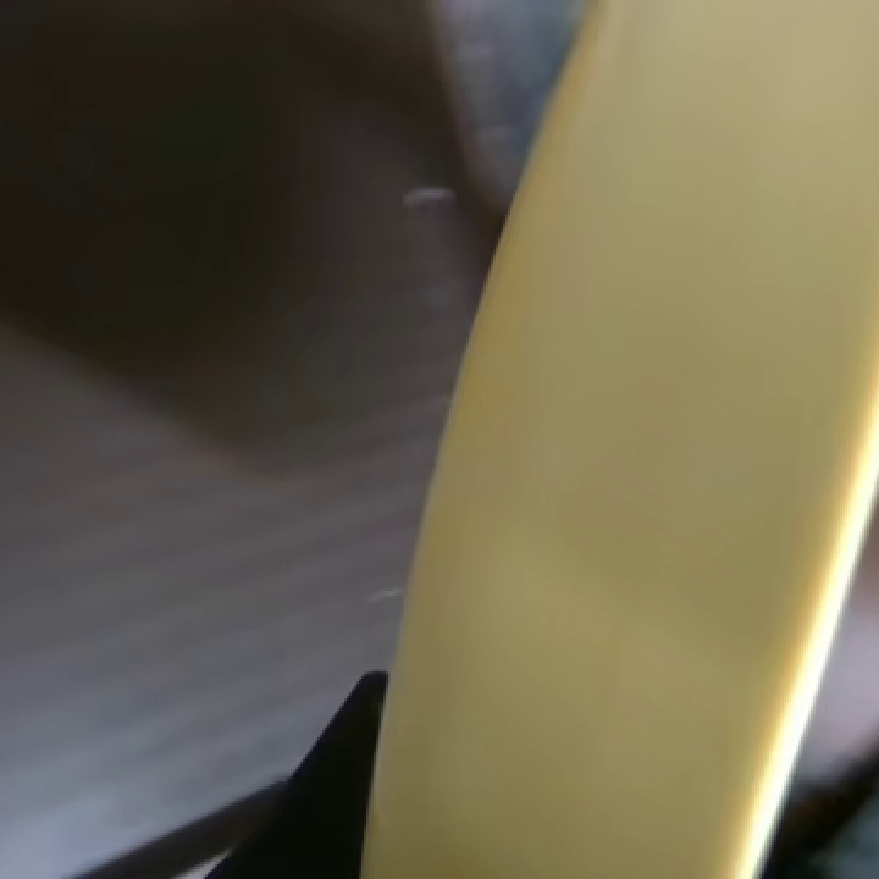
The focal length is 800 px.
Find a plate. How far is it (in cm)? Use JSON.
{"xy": [687, 489], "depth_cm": 5.9}
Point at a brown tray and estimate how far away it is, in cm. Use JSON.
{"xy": [28, 489], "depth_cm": 27.6}
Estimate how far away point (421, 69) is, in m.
0.384
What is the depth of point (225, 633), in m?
0.305
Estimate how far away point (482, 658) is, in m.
0.063
